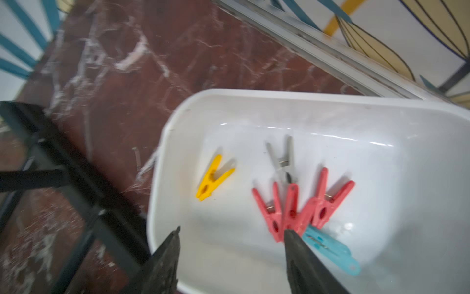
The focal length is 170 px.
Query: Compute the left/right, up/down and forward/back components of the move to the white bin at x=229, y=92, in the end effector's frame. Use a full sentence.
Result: Measured from the fingertips in the gripper's frame, the white bin at x=229, y=92 lies 0.003 m to the left, 0.061 m up and 0.084 m forward.
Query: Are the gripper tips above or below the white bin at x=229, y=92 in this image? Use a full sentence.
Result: The gripper tips appear below the white bin at x=229, y=92 in the image.
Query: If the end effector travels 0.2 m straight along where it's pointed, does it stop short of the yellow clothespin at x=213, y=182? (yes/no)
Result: no
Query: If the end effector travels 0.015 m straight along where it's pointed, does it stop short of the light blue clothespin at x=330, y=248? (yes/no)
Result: yes
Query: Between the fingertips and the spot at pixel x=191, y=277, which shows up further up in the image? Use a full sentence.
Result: In the image, the fingertips appear further up.
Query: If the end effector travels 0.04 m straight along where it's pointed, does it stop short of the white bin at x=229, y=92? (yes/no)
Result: yes
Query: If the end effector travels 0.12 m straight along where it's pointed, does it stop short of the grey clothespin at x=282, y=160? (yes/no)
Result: no
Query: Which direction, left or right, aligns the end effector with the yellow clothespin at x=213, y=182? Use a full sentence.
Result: The side of the gripper that the yellow clothespin at x=213, y=182 is on is the left.
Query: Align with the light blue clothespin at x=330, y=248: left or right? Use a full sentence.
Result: To line up with the light blue clothespin at x=330, y=248, the gripper must shift right.
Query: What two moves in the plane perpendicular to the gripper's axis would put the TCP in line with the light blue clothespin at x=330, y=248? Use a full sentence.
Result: To line the gripper up with the light blue clothespin at x=330, y=248 in its own frame, it should move 0.093 m to the right and 0.063 m down.
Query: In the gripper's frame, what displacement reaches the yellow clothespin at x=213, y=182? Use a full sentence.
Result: The TCP reaches the yellow clothespin at x=213, y=182 after a tool-frame translation of 0.022 m to the left, 0.037 m down and 0.094 m forward.
